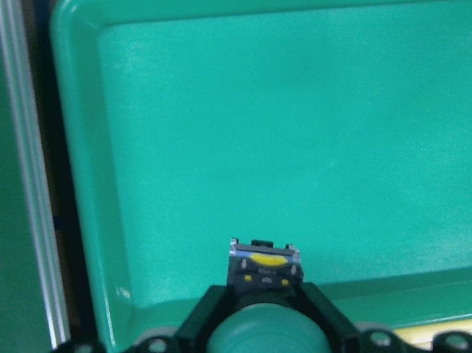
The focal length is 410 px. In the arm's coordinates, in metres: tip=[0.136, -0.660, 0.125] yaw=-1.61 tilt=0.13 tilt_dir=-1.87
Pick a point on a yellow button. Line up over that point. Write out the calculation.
Yellow button: pixel (262, 259)
Going straight down, the gripper lands at: (225, 216)
Offset right in the picture ≈ 0.001 m
Offset up in the picture ≈ 0.018 m (measured parallel to the ground, though from here the point appears below the landing spot)
Picture right, in the arm's axes = (cos(yaw), sin(yaw)) = (cos(-1.61), sin(-1.61)) = (-0.039, -0.999)
Picture up, in the arm's axes = (-sin(yaw), cos(yaw)) = (0.999, -0.039)
Move = offset right × picture right + offset up × picture up = 0.001 × (-0.039, -0.999) + 0.018 × (0.999, -0.039) = (0.018, -0.002) m
Target = tip + move = (0.136, -0.660) + (0.018, -0.002) = (0.154, -0.662) m
Length of the move = √(0.018² + (-0.002)²) = 0.018 m
Lined up before the move (within 0.02 m)? 0.018 < 0.02, so yes
